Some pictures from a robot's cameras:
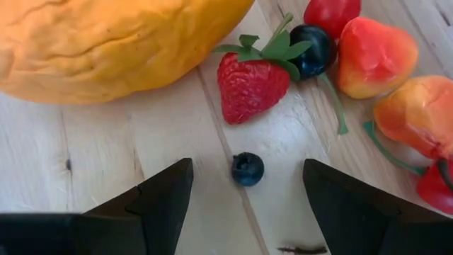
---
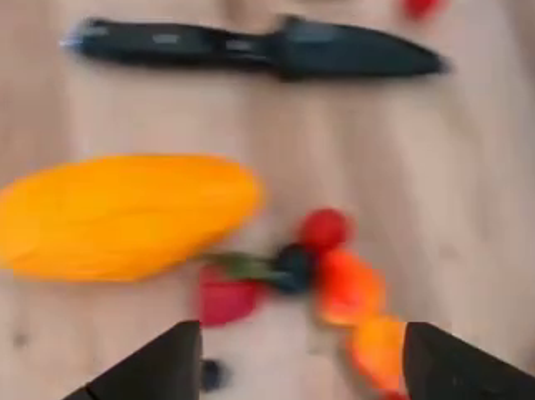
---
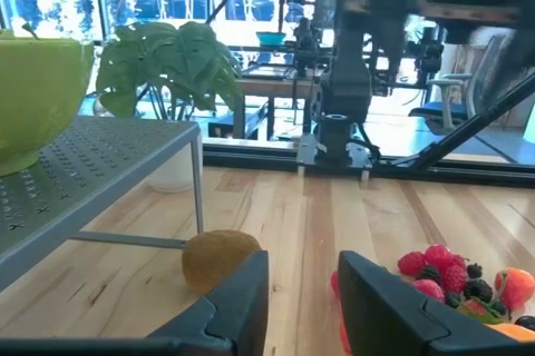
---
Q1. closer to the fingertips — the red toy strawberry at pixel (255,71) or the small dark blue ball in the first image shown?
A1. small dark blue ball

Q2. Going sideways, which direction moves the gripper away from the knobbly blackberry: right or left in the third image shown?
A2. left

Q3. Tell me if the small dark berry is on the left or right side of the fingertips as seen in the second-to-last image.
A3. left

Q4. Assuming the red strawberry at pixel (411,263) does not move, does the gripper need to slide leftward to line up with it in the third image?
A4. No

